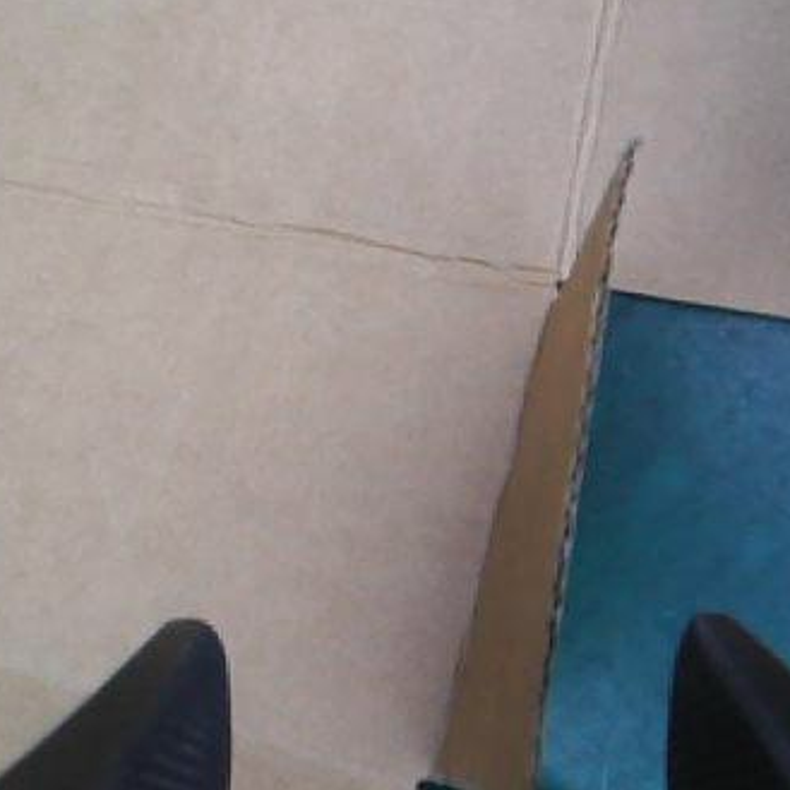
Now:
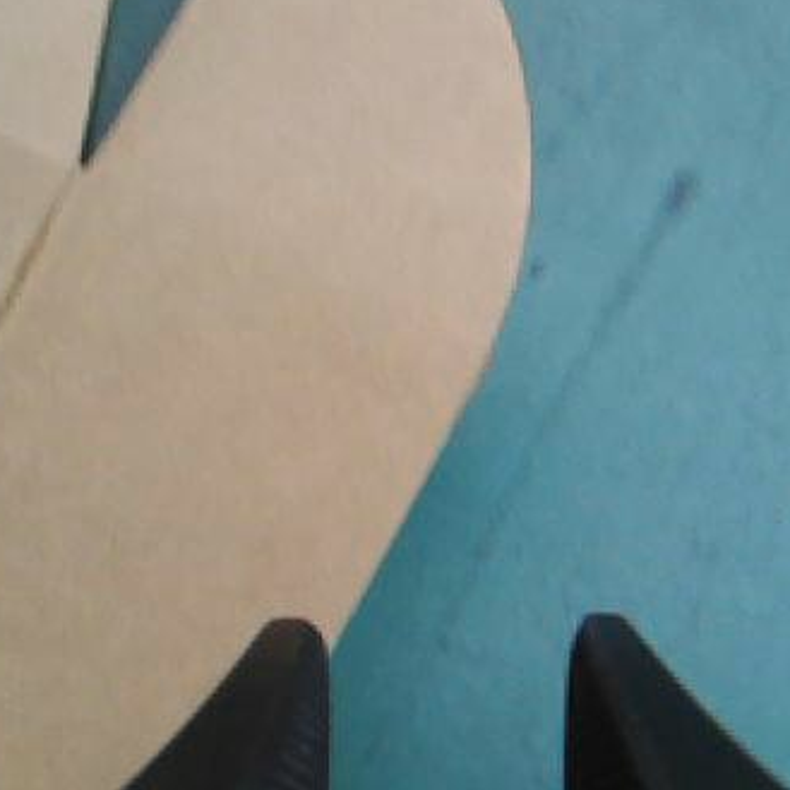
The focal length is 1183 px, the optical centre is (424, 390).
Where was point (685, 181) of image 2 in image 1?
out of view
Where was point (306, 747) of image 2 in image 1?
on the gripper
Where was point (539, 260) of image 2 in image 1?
out of view
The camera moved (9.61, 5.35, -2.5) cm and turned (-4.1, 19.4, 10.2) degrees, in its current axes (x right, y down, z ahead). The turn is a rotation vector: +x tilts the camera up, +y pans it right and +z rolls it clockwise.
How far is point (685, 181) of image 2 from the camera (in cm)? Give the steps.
Match in image 1: out of view, so can't triangulate
Depth ≈ 27.7 cm
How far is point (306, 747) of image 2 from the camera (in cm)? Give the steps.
Match in image 1: it moves with the camera, so can't triangulate
Depth ≈ 10.3 cm
